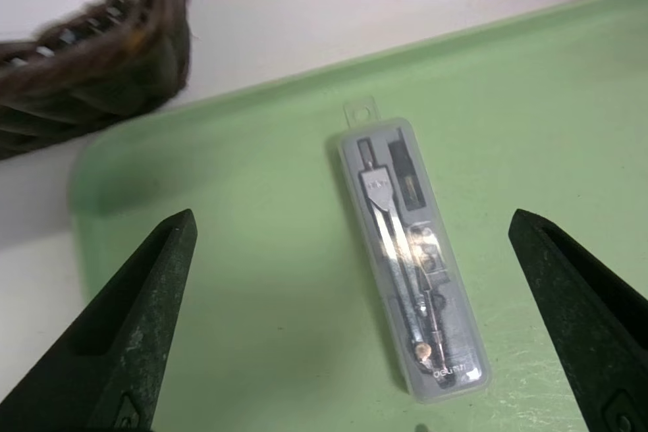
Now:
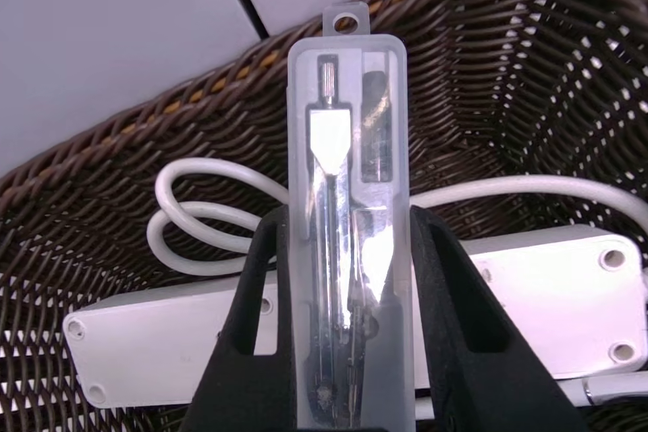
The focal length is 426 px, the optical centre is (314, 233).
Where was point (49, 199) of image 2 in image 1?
out of view
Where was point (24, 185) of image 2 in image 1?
out of view
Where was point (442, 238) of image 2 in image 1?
on the gripper
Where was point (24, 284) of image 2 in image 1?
out of view
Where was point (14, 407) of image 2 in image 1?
out of view
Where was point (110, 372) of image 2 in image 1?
out of view
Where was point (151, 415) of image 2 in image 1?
out of view
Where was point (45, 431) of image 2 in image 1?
out of view
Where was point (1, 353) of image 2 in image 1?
out of view
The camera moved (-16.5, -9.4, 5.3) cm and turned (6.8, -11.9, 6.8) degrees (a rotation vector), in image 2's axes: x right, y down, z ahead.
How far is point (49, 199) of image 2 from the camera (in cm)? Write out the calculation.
In image 1: out of view, so can't triangulate
Depth ~ 18.0 cm
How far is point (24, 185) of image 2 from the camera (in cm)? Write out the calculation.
In image 1: out of view, so can't triangulate
Depth ~ 17.3 cm
